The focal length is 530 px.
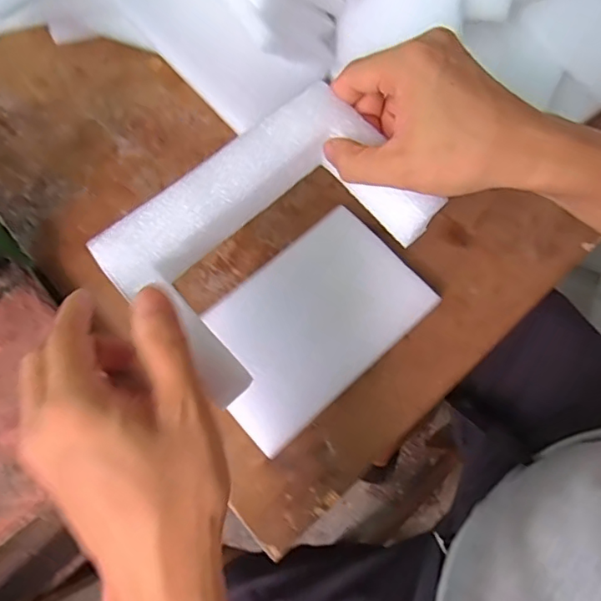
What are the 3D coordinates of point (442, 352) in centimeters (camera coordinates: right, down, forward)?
(11.0, 4.0, 41.3)

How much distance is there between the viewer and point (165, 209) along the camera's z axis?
295 millimetres

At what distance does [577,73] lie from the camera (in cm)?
44.5

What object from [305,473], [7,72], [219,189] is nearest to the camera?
[219,189]

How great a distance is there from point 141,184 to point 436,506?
0.960 metres

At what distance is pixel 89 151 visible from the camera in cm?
46.5

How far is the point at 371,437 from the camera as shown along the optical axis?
1.293 feet

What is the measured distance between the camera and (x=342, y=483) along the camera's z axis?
15.03 inches

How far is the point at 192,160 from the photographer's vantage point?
45.9 centimetres

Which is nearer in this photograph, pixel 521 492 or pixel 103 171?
pixel 521 492

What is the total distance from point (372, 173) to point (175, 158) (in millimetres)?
226

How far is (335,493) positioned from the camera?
1.238 ft

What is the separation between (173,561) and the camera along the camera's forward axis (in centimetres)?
21.2

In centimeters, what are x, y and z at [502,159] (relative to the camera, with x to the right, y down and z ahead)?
(10.5, -7.4, 27.9)

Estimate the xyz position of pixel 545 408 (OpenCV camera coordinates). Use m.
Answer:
(0.267, 0.118, 0.585)

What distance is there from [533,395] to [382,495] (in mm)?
637

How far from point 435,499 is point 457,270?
0.845 meters

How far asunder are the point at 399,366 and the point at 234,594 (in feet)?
0.898

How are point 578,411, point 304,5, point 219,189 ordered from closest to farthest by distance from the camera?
point 219,189 < point 304,5 < point 578,411

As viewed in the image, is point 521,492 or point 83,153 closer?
point 521,492

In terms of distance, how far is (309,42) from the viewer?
0.450 m

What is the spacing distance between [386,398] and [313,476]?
0.255ft

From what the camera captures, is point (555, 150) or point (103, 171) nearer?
point (555, 150)
